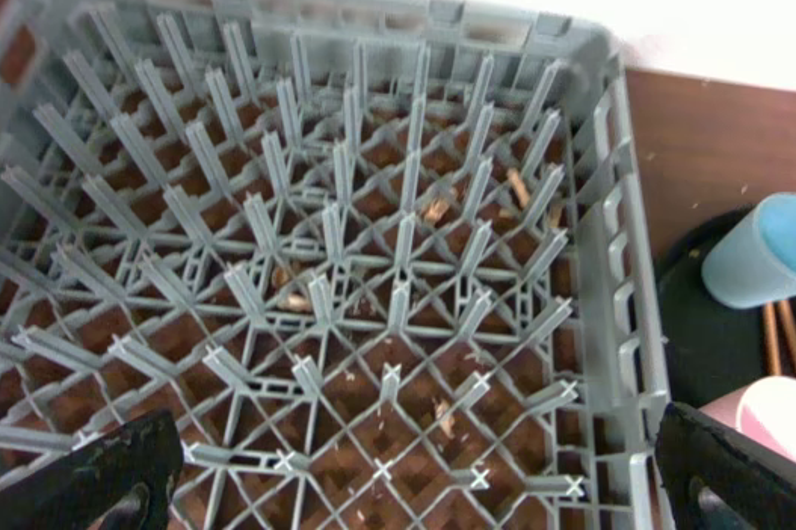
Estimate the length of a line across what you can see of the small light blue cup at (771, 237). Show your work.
Physical size: about 7.4 cm
Endpoints: (761, 203), (789, 297)
Apparent size = sqrt((789 - 761)^2 + (297 - 203)^2) = 98 px
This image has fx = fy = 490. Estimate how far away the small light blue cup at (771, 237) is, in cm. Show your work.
Distance = focal length * physical size / apparent size = 490 * 7.4 / 98 = 37.0 cm
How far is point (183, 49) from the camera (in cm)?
43.3
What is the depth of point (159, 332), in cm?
36.7
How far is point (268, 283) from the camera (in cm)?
38.9
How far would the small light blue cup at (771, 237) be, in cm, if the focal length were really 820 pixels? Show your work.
Distance = focal length * physical size / apparent size = 820 * 7.4 / 98 = 61.9 cm
